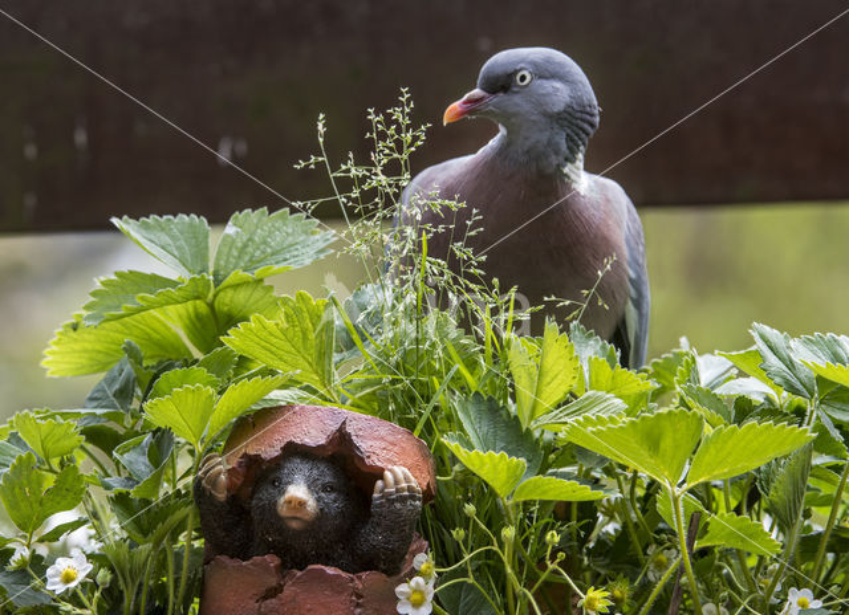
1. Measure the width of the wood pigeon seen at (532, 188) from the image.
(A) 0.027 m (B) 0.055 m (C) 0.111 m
(C) 0.111 m
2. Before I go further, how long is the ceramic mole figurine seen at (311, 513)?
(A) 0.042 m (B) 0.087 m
(B) 0.087 m
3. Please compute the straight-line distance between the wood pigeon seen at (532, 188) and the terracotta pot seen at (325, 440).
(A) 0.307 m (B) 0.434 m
(A) 0.307 m
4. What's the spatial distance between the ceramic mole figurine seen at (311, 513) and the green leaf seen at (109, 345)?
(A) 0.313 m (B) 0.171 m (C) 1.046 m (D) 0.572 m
(B) 0.171 m
